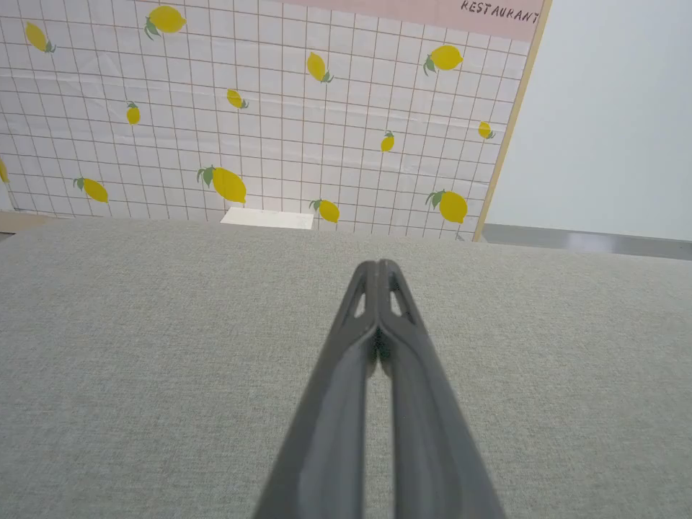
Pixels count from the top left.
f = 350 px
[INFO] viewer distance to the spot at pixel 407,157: 0.89 m
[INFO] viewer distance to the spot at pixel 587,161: 1.07 m
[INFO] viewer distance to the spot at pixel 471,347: 0.29 m
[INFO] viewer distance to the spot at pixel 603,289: 0.38 m
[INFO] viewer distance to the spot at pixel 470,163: 0.90 m
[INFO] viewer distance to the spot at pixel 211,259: 0.37 m
